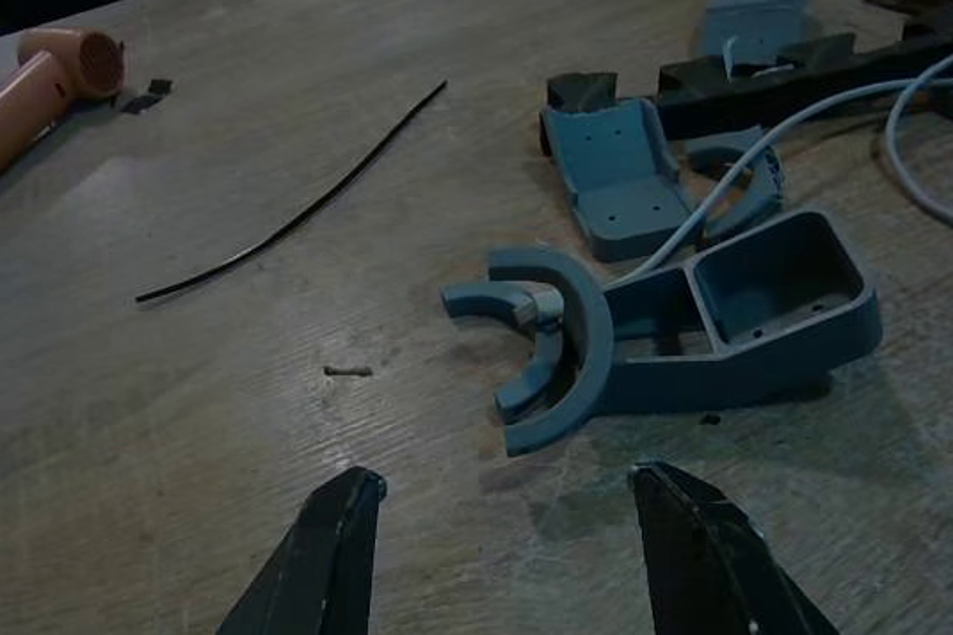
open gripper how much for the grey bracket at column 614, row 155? 4.1 cm.
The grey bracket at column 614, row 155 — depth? 28.6 cm.
